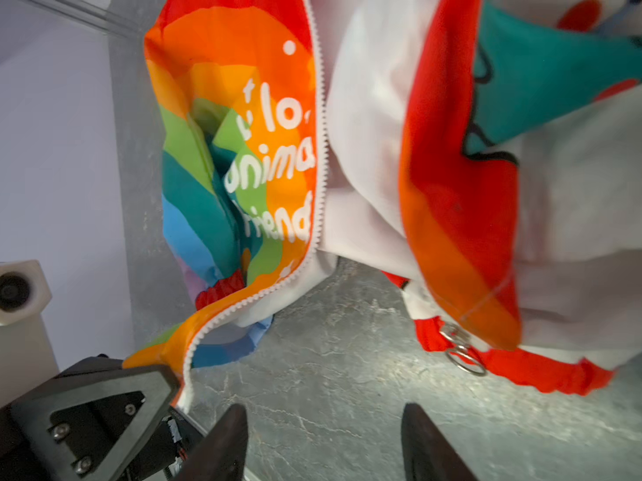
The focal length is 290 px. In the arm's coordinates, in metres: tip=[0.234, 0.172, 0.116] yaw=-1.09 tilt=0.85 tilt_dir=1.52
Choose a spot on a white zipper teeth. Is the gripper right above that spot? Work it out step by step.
White zipper teeth: pixel (273, 288)
Going straight down, the gripper lands at: (434, 344)
Gap right in the picture ≈ -0.090 m
Gap up in the picture ≈ 0.021 m
Picture right, in the arm's axes = (cos(yaw), sin(yaw)) = (cos(-1.09), sin(-1.09)) = (0.462, -0.887)
Picture up, in the arm's axes = (-sin(yaw), cos(yaw)) = (0.887, 0.462)
Move = gap right · picture right + gap up · picture up = -0.090 · (0.462, -0.887) + 0.021 · (0.887, 0.462) = (-0.023, 0.090) m
Target = tip + move = (0.234, 0.172) + (-0.023, 0.090) = (0.211, 0.262) m
Distance to move = √((-0.023)² + 0.090²) = 0.093 m
Lined up (within 0.02 m)? 0.093 ≥ 0.02, so no
